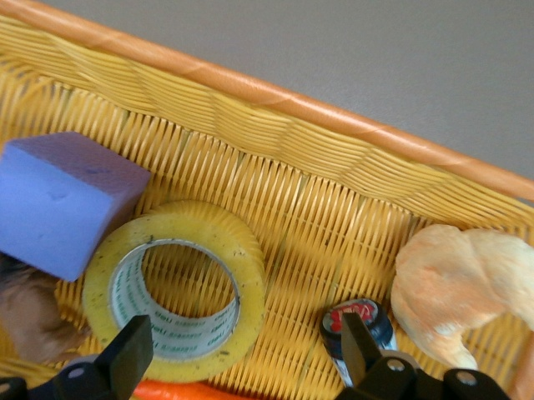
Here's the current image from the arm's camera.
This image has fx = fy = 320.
**Question:** How should I move — left/right, up/down — so the gripper aims at the yellow tray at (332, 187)?
**Answer:** 5.6 cm to the right / 6.2 cm up

**Question:** How far left or right of the fingertips is the tape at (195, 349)?
**Answer:** 3.6 cm to the left

**Question:** What is the remaining forward travel for the fingers to reach the yellow tray?
**Answer:** 7.2 cm

**Question:** What is the Euclidean distance from the gripper fingertips to the purple cube?
**Answer:** 11.4 cm

**Question:** How big a vertical shift, in the gripper frame, aims the gripper at the tape?
**Answer:** 4.0 cm down

**Question:** Along the line the hand is pointing, how far ahead of the fingertips does the tape lie?
**Answer:** 3.7 cm

